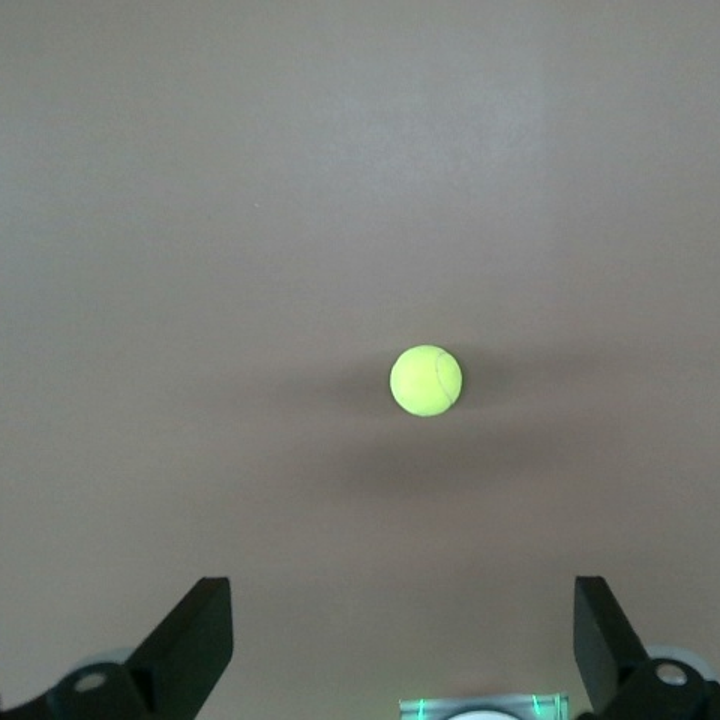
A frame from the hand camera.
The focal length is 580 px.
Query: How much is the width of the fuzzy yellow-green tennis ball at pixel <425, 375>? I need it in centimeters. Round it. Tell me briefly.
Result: The breadth of the fuzzy yellow-green tennis ball at pixel <425, 375> is about 7 centimetres.
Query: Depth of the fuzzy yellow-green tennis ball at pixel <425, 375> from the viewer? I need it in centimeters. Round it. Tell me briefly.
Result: From the lens, the fuzzy yellow-green tennis ball at pixel <425, 375> is about 54 centimetres away.
